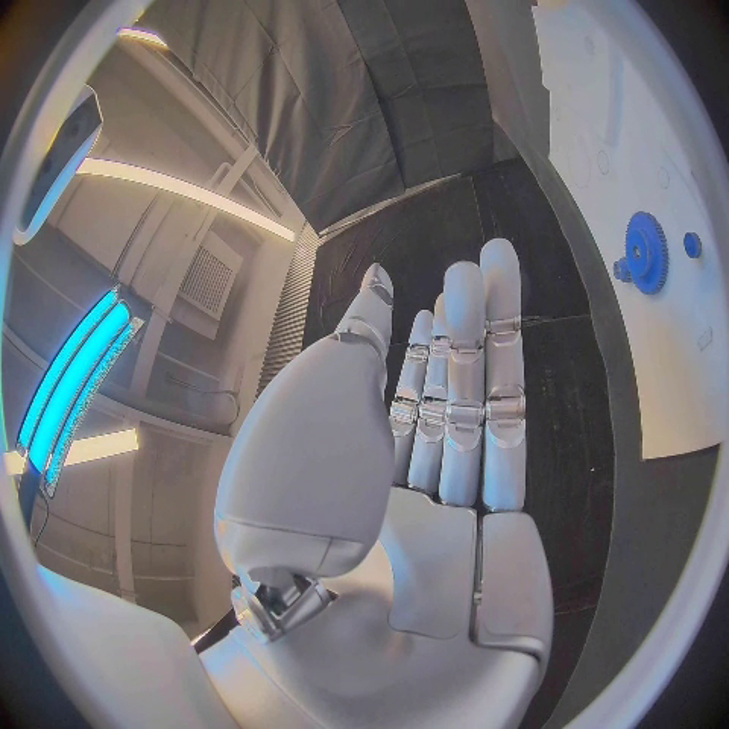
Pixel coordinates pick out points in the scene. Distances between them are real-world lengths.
What is the Euclidean distance between the point at (213, 193) and the point at (327, 306)? Use a full sentence.
The distance separating the point at (213, 193) and the point at (327, 306) is roughly 1.24m.
How do the point at (213, 193) and the point at (230, 290) compare, which is closer to the camera? Use a full sentence.
Between the point at (213, 193) and the point at (230, 290), the one closer to the camera is the point at (213, 193).
Looking at this photo, what's the depth of the point at (190, 318)? Use a full sentence.
The point at (190, 318) has a depth from the camera of 1.52m.
What depth does the camera see the point at (186, 430) at? Use a full sentence.
Judging by eye, the point at (186, 430) is 1.31m from the camera.
Depth reading at the point at (258, 383)? Use a full sentence.
The point at (258, 383) appears at a camera distance of 1.46m.
How far away does the point at (278, 152) sit from the point where this was shot? Use a full sentence.
Looking through the camera, the point at (278, 152) is about 0.87m away.
what depth is the point at (327, 306) at
Use a full sentence.
Looking through the camera, the point at (327, 306) is about 1.19m away.
